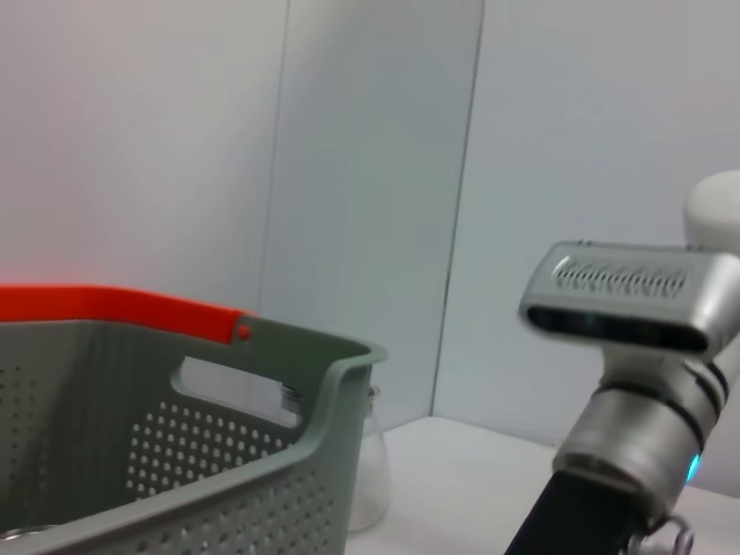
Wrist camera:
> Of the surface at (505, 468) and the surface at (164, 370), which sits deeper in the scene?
surface at (505, 468)
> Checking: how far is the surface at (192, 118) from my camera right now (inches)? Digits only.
21.9
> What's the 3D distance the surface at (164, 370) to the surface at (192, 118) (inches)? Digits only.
7.9
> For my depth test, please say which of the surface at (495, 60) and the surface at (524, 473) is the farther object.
surface at (495, 60)
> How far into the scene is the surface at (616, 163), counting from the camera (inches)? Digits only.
34.0
